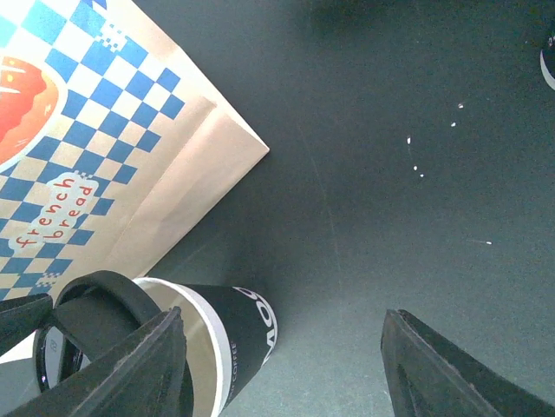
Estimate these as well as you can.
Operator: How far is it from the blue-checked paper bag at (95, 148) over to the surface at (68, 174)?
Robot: About 0.7 inches
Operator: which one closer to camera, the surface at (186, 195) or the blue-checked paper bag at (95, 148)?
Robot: The blue-checked paper bag at (95, 148)
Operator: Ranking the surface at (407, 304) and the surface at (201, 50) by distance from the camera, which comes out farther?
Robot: The surface at (201, 50)
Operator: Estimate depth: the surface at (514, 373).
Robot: About 8.0 inches
